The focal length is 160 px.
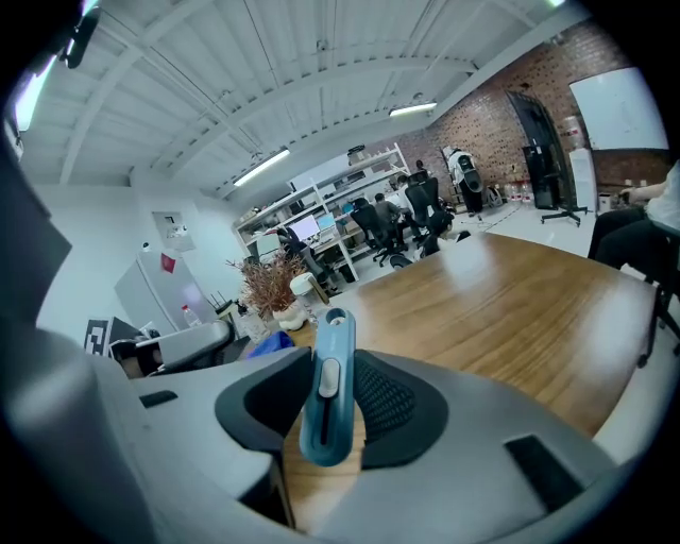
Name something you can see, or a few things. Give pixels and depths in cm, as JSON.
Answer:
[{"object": "blue utility knife", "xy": [327, 388], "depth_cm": 9.4}]

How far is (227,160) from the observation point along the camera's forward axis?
86.06 inches

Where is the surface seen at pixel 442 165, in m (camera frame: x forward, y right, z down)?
(3.118, 2.590, -2.608)

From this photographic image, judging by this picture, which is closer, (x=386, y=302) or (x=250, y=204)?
(x=386, y=302)

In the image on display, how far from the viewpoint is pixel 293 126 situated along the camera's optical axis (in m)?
2.197

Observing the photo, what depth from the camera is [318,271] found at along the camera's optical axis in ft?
6.285

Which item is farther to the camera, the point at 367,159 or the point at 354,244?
the point at 354,244

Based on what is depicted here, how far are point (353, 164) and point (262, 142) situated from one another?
1.771 metres

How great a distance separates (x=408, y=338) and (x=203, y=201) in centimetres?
358.8

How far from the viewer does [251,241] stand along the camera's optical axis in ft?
10.640

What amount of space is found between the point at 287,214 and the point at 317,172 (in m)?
1.239

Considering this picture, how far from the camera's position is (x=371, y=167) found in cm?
318.0

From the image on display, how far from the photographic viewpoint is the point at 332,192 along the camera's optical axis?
10.816 feet

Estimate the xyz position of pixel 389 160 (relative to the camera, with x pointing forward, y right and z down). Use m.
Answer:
(3.076, 1.158, -2.450)

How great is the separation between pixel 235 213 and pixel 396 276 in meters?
4.105

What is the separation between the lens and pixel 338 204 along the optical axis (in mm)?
3237

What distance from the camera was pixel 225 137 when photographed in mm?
1642

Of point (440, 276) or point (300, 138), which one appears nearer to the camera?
point (440, 276)
